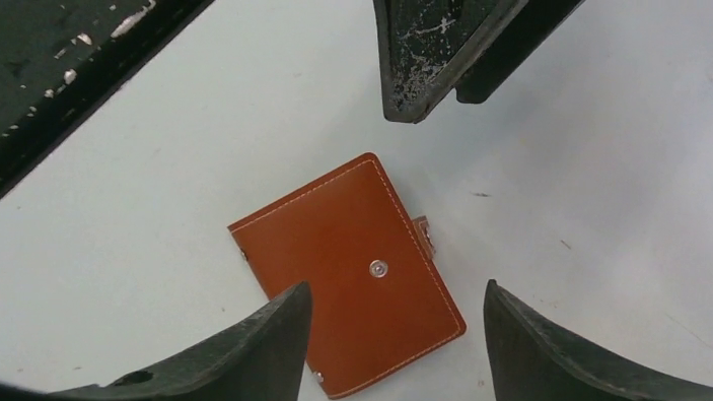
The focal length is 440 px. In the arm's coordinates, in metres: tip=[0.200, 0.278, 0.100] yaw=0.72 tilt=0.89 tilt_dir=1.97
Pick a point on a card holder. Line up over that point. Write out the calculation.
Card holder: at (335, 238)
Going straight down, the gripper lands at: (345, 269)
Gap right in the image ≈ -0.005 m
Gap up in the image ≈ 0.016 m
Image right, in the arm's axes = (cos(yaw), sin(yaw)) = (cos(0.72), sin(0.72)) = (0.752, 0.659)
Image up, in the arm's axes = (-sin(yaw), cos(yaw)) = (-0.659, 0.752)
Move = gap right × image right + gap up × image up = -0.005 × (0.752, 0.659) + 0.016 × (-0.659, 0.752) = (-0.014, 0.009) m
Target = tip + move = (0.200, 0.278) + (-0.014, 0.009) = (0.186, 0.287) m
Distance to move = √((-0.014)² + 0.009²) = 0.017 m
Already lined up (within 0.02 m)? 0.017 < 0.02, so yes
